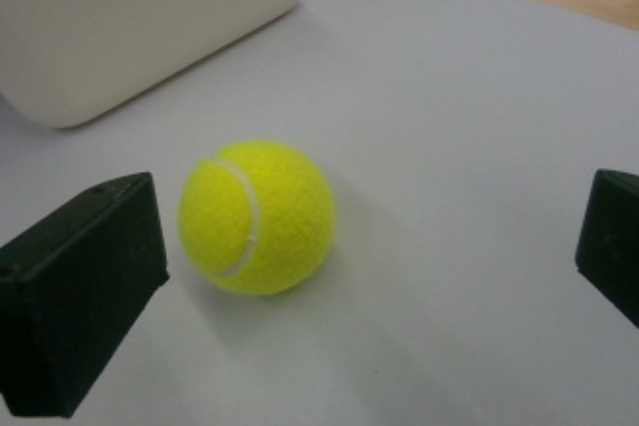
Looking at the picture, what's the actual width of the tennis ball?
[1] 6.1 centimetres
[2] 10.3 centimetres
[3] 17.5 centimetres
[1] 6.1 centimetres
Let me know the depth of the tennis ball.
[1] 155.2 centimetres
[2] 71.8 centimetres
[3] 15.3 centimetres
[4] 33.2 centimetres
[3] 15.3 centimetres
